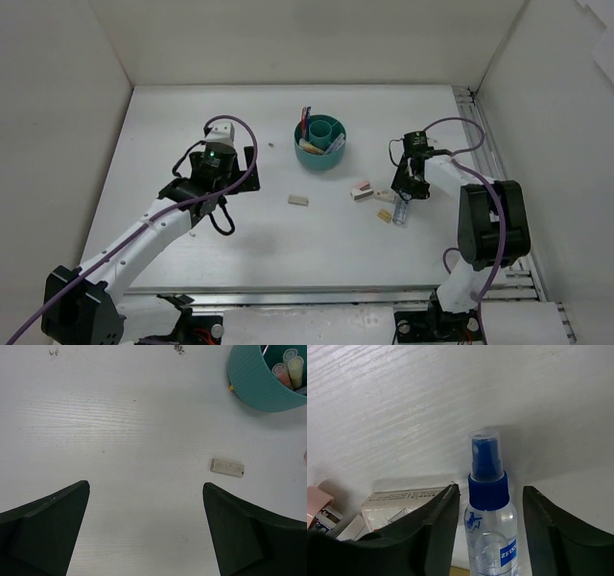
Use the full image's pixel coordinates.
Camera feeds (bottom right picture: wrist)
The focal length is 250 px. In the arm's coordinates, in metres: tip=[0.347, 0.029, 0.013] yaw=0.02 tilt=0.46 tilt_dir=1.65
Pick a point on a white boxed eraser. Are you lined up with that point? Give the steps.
White boxed eraser: pixel (397, 498)
Spot straight below the gripper: (490, 490)
Offset right in the image ≈ -0.059 m
Offset up in the image ≈ -0.008 m
Image right, in the arm's axes = (cos(yaw), sin(yaw)) = (cos(0.02), sin(0.02)) = (1.000, 0.020)
Image up, in the arm's axes = (-sin(yaw), cos(yaw)) = (-0.020, 1.000)
Move = offset right × image right + offset up × image up = -0.059 × (1.000, 0.020) + (-0.008) × (-0.020, 1.000) = (-0.059, -0.009) m
Goal = tip + move = (0.347, 0.029) + (-0.059, -0.009) = (0.288, 0.020) m
Length of the move = √((-0.059)² + (-0.009)²) = 0.060 m
Lined up (within 0.02 m)? 0.060 ≥ 0.02, so no
